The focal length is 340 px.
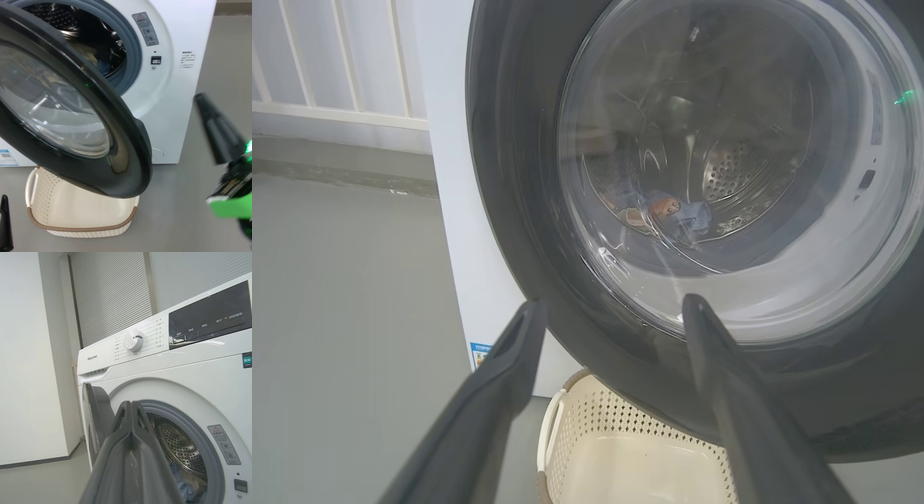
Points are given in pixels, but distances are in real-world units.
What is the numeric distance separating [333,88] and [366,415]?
3.241 feet

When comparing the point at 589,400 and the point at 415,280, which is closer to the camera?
the point at 589,400

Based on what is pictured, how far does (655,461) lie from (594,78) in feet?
1.769

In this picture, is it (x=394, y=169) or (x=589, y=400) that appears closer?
(x=589, y=400)

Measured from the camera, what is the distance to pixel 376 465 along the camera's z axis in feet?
1.615

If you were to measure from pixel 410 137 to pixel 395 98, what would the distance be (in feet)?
0.409

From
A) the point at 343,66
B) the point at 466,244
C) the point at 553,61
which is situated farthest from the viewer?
the point at 343,66

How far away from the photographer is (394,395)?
0.588m

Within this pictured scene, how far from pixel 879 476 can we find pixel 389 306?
0.947m

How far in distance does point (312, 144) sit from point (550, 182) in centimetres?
127.1

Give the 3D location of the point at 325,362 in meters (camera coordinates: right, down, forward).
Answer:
(-0.458, 0.195, 0.630)

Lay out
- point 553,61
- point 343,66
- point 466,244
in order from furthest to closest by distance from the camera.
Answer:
point 343,66 → point 466,244 → point 553,61

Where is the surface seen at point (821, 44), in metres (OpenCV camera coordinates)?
(0.220, -0.196, 0.287)

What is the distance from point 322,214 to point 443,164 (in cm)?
85.2

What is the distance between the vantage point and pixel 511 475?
0.490m

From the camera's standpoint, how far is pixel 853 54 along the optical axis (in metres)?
0.281

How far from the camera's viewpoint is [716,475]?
496 mm

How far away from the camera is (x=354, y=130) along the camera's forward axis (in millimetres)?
1153

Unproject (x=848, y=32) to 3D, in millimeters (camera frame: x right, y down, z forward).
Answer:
(234, -198, 267)

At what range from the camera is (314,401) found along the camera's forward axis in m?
0.567

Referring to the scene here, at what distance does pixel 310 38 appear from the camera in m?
0.978

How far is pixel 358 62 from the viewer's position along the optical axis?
39.93 inches

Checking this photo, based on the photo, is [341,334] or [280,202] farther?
[280,202]
